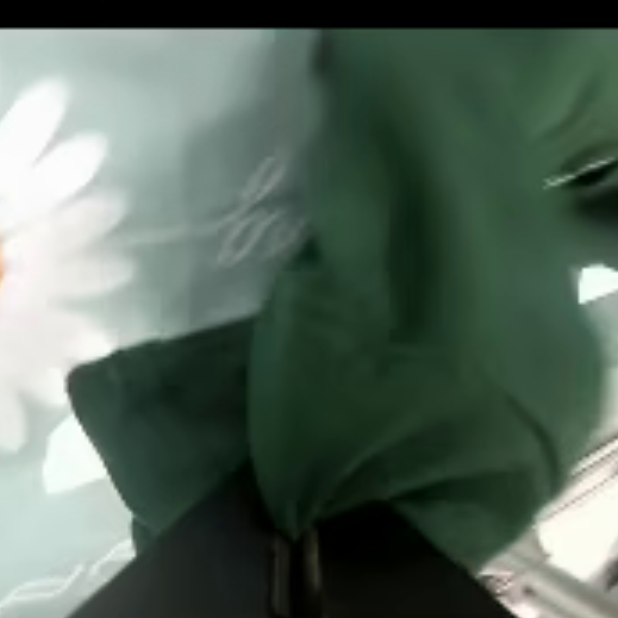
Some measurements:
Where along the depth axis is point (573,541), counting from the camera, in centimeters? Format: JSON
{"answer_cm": 54.2}

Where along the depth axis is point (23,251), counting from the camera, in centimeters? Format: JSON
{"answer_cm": 23.8}

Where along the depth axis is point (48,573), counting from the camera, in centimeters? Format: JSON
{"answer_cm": 27.0}

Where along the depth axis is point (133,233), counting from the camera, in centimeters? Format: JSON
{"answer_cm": 26.1}

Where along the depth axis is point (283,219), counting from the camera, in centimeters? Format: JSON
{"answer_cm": 30.2}

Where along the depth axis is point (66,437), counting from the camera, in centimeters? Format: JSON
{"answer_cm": 26.2}

